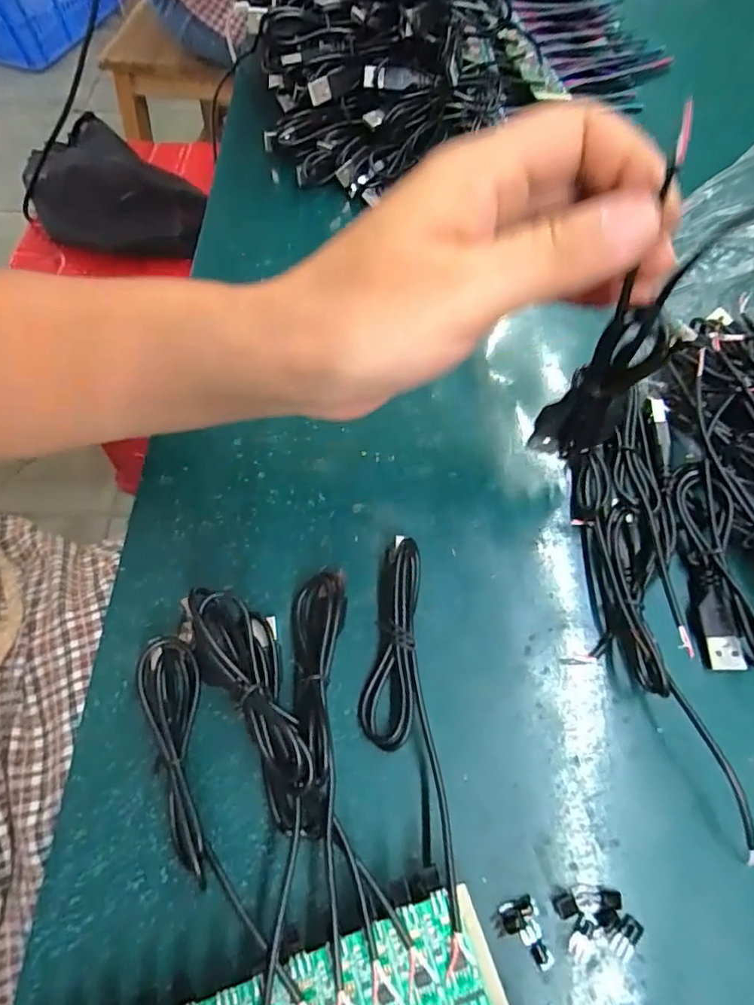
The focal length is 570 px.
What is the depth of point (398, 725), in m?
0.214
